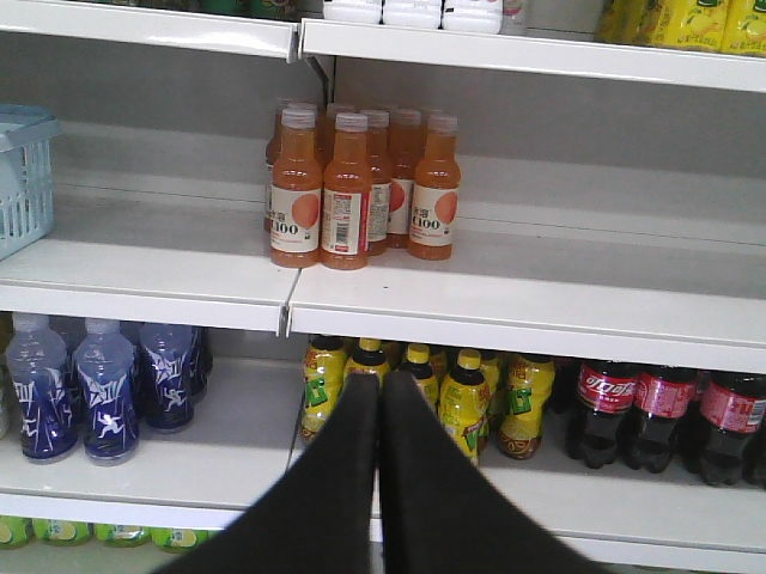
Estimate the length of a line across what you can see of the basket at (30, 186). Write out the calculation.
Physical span ~ 17.8 cm
Edges: (30, 107), (30, 243)
Span in the image = 243 - 107 = 136 px
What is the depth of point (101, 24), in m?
0.559
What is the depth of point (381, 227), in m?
0.826
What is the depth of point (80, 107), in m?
0.933
